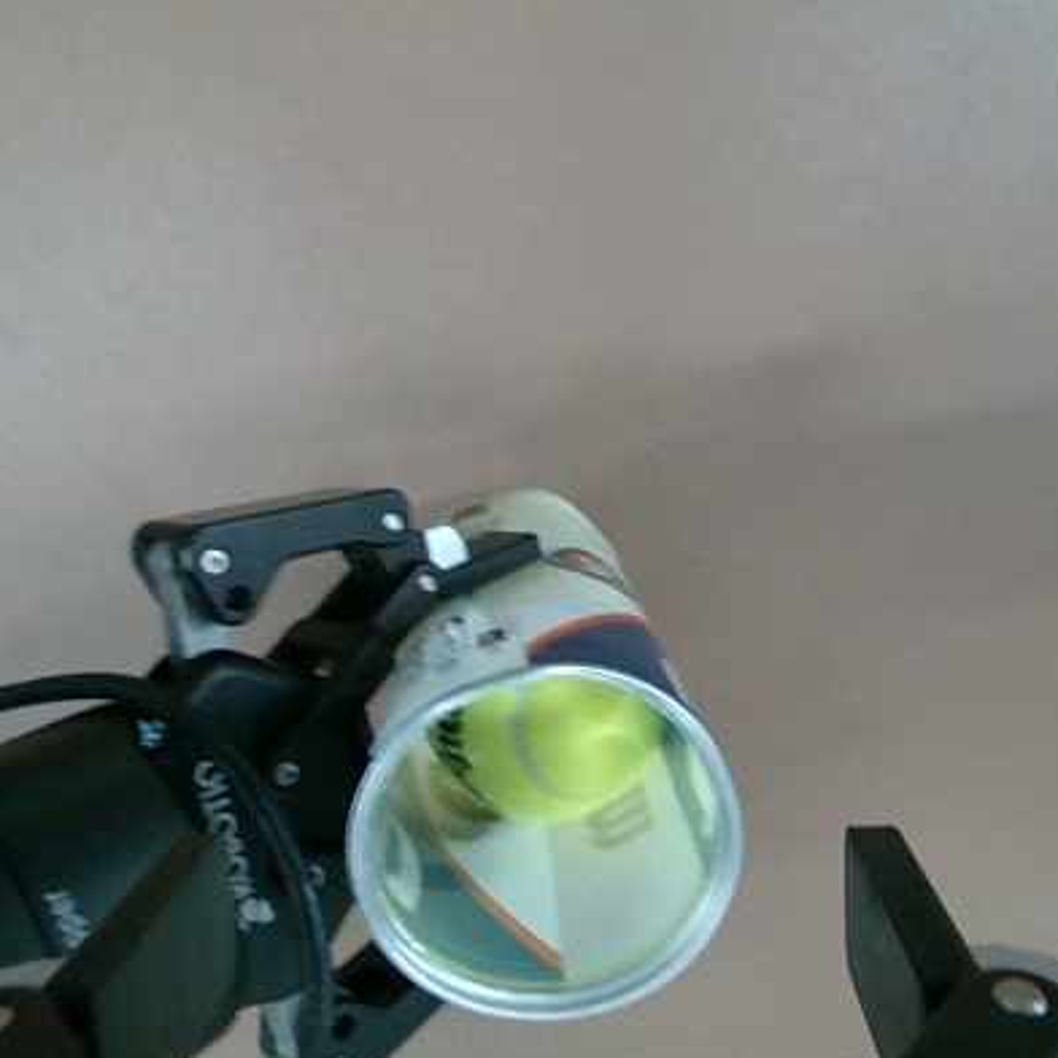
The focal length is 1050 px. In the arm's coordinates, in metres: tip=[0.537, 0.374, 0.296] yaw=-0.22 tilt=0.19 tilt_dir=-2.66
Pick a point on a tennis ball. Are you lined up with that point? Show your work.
Tennis ball: pixel (543, 748)
Where the gripper would land: (596, 681)
Offset right in the picture ≈ -0.012 m
Offset up in the picture ≈ -0.017 m
Picture right, in the arm's axes = (cos(yaw), sin(yaw)) = (cos(-0.22), sin(-0.22)) = (0.976, -0.218)
Picture up, in the arm's axes = (-sin(yaw), cos(yaw)) = (0.218, 0.976)
Move = offset right × picture right + offset up × picture up = -0.012 × (0.976, -0.218) + (-0.017) × (0.218, 0.976) = (-0.015, -0.014) m
New position = tip + move = (0.537, 0.374) + (-0.015, -0.014) = (0.522, 0.360) m
Length of the move = √((-0.015)² + (-0.014)²) = 0.021 m
Lined up (within 0.02 m)? 0.021 ≥ 0.02, so no
